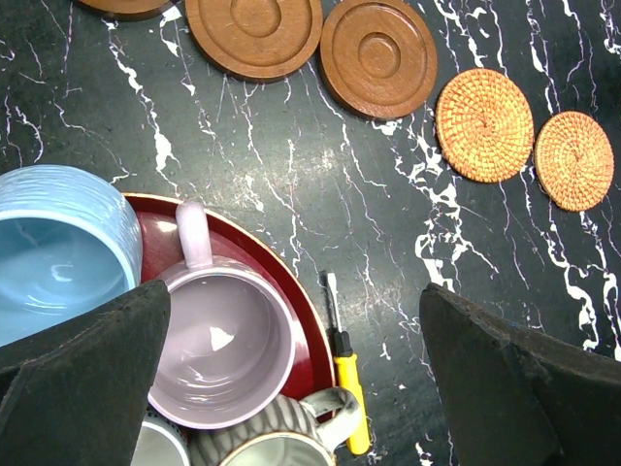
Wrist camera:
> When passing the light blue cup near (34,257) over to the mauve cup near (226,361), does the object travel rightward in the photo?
yes
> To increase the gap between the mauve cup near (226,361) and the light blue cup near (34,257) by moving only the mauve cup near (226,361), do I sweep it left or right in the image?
right
